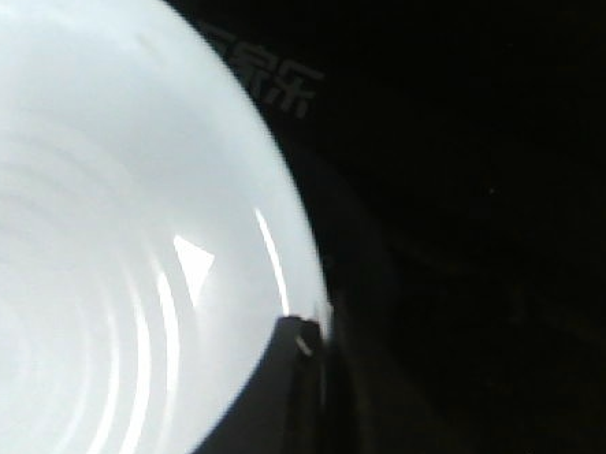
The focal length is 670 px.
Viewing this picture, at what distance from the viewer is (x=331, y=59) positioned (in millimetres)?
194

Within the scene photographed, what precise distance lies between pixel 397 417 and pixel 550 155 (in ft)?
0.387

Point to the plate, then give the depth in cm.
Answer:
(41,224), 13.9 cm

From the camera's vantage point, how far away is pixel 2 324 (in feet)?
0.458

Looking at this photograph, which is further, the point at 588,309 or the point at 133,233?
the point at 588,309

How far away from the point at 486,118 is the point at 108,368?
0.378 ft

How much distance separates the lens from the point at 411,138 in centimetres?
18.7

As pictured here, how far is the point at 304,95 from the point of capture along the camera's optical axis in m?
0.195

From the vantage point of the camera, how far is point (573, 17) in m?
0.180

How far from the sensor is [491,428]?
0.175 meters

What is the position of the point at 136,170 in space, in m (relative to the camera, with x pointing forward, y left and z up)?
(0.135, 0.033, 0.011)

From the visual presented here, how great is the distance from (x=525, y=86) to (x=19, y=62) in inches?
4.98

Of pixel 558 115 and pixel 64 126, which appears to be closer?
pixel 64 126

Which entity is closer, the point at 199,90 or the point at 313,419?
the point at 313,419

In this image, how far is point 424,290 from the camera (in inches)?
7.14

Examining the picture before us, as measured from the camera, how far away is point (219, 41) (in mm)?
203

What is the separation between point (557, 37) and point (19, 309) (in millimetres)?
149

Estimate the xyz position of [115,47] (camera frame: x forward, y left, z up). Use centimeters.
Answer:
(13.0, 3.6, 3.5)
